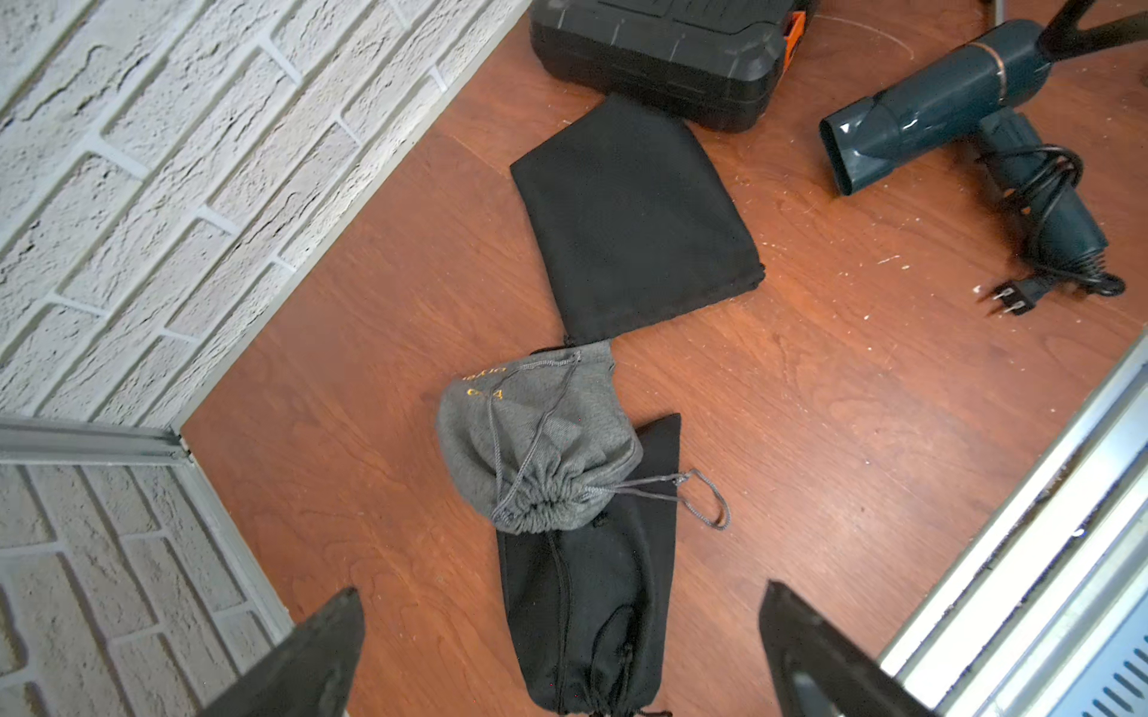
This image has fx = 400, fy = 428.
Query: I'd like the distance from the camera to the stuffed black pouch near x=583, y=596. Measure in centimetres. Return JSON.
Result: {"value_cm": 30.6}
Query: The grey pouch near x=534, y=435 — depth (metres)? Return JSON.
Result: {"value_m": 0.267}
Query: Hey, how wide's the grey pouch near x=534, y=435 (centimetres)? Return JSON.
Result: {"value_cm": 14.0}
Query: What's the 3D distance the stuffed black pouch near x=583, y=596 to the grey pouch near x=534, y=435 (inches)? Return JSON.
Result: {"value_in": 5.2}
